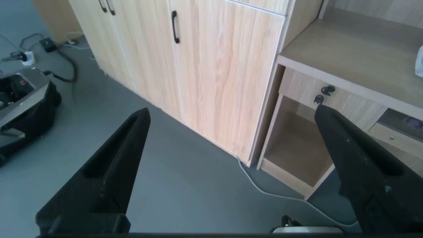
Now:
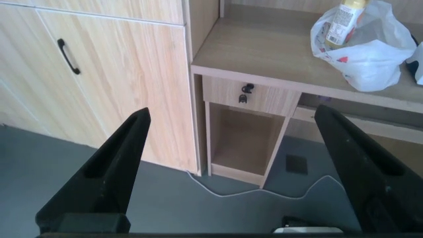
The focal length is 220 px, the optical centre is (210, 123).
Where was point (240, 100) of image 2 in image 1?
[315, 100]
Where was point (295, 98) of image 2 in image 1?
[378, 112]
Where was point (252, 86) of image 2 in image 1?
[334, 89]
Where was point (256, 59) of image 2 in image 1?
[345, 64]
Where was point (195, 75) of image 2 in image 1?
[279, 65]
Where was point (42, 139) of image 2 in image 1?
[129, 94]
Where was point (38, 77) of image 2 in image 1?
[146, 40]
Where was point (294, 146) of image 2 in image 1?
hidden
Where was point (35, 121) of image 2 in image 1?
[129, 77]
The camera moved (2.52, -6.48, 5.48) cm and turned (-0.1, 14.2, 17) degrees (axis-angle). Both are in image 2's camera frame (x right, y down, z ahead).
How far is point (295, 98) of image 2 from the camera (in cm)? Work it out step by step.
Match in image 1: (378, 112)
Lens distortion: small
Without the rotation = (378, 112) rotated by (0.1, -14.2, -17) degrees = (296, 78)
Shift in y = 78 - 98 = -20 px
Pixels from centre = 78 - 123 = -45 px
Depth = (focal length * move down - pixels from centre * move ahead) / shift = (220 * (-6.48) - (-45) * 5.48) / (-20) = (-1425.6 - (-246.6)) / (-20) = -1179 / (-20) = 59.0 cm
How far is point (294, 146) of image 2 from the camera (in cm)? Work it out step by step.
Match in image 1: hidden, so can't triangulate
Depth: about 118.8 cm
